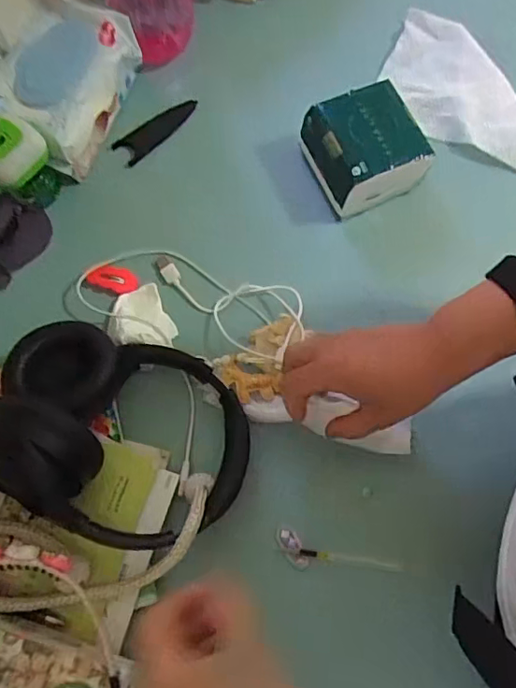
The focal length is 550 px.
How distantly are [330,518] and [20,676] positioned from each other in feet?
0.831

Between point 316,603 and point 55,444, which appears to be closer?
point 55,444

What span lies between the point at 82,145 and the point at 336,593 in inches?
17.95

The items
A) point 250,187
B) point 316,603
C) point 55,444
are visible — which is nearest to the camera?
point 55,444

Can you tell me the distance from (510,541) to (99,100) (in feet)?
1.701

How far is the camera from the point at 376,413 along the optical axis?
40.6cm

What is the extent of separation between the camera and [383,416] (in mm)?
404

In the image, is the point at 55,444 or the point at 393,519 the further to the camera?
the point at 393,519

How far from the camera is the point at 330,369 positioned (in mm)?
414

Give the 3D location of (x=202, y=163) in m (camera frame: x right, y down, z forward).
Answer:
(-0.057, -0.186, 0.576)

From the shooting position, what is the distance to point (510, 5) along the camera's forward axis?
98.4 centimetres

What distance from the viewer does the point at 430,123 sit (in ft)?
1.919

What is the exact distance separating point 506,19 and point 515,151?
2.023ft

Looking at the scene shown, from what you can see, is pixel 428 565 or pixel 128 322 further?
pixel 128 322

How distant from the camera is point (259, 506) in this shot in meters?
0.464

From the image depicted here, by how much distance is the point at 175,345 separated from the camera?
0.509 metres

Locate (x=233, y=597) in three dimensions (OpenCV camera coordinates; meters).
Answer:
(-0.014, 0.148, 0.318)

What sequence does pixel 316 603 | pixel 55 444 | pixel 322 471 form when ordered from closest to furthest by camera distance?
pixel 55 444
pixel 316 603
pixel 322 471

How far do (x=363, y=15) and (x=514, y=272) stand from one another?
29.09 inches

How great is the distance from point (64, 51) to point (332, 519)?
0.498 metres

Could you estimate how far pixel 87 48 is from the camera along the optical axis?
540 mm

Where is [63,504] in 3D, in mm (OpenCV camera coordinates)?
(-140, 115, 392)

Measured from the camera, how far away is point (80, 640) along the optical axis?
1.318 feet
